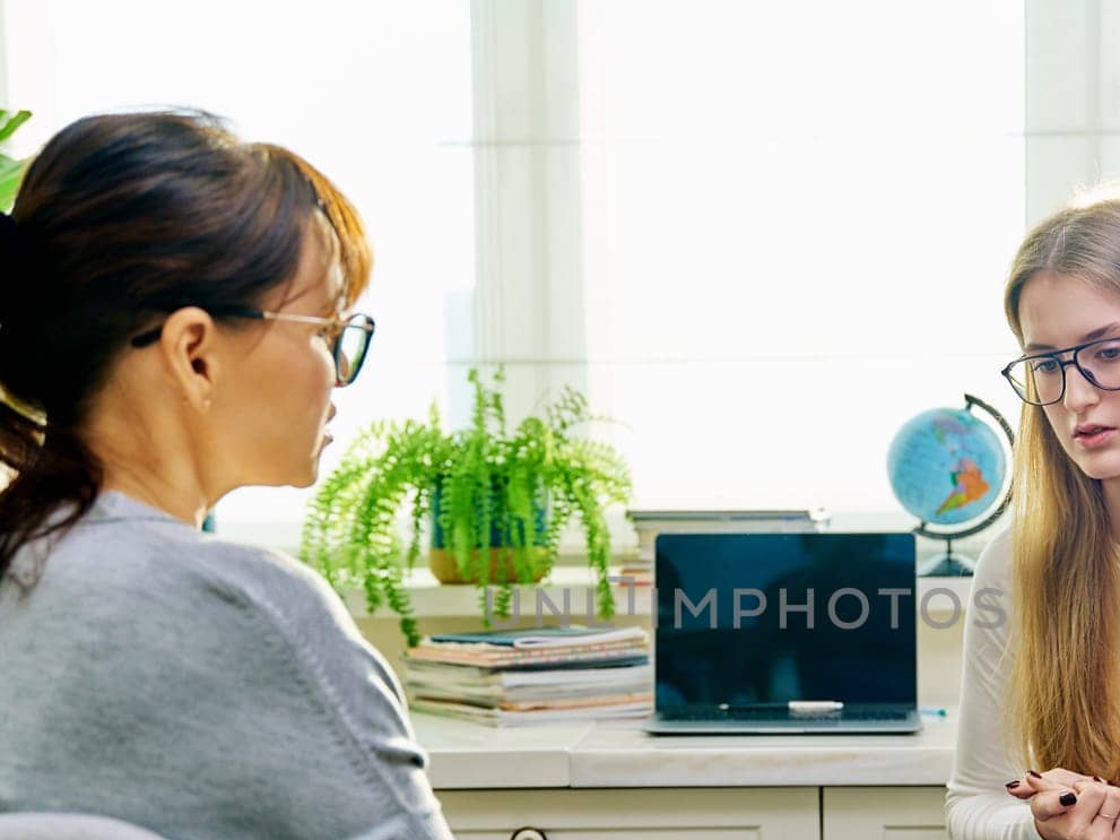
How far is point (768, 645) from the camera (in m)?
1.964
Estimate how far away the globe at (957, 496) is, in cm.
225.6
